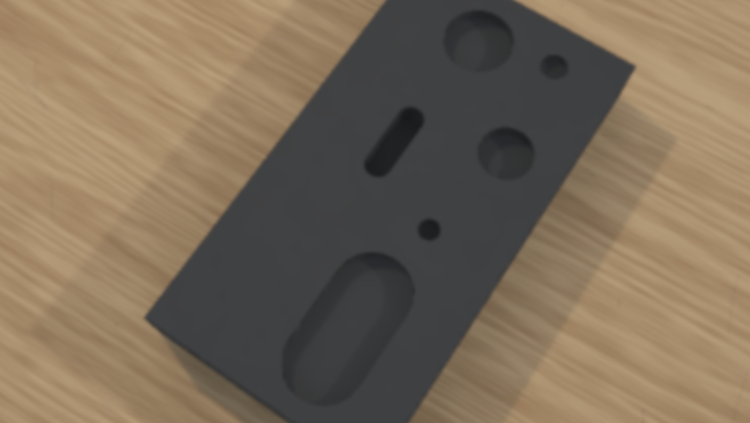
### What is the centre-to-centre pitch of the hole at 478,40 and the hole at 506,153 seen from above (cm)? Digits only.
3.9

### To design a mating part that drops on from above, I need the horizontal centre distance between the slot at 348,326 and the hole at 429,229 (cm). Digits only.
3.8

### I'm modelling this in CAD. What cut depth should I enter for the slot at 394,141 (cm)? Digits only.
0.9

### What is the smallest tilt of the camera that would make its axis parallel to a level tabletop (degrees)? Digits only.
70

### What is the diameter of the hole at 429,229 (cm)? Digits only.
0.7

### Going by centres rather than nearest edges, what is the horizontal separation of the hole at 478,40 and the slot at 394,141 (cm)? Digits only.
4.4

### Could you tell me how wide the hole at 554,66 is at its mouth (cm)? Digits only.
0.9

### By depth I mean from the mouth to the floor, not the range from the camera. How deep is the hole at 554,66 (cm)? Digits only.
0.3

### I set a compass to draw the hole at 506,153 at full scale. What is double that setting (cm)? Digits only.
1.7

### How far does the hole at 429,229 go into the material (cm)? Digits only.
0.5

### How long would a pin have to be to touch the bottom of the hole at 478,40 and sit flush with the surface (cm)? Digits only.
0.5

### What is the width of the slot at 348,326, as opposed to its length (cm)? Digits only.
2.4

